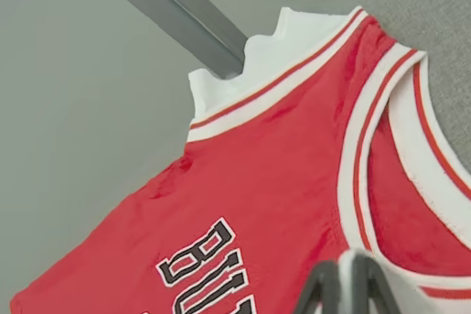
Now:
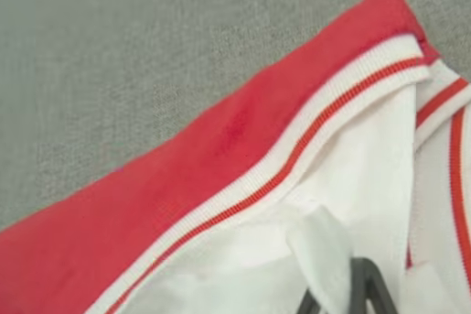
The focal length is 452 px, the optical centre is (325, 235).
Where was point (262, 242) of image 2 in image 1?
out of view
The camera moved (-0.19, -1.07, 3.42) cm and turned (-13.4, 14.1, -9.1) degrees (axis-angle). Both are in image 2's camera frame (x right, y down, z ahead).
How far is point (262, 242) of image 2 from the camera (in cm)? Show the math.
Same point in image 1: out of view, so can't triangulate
Estimated depth ≈ 12.2 cm
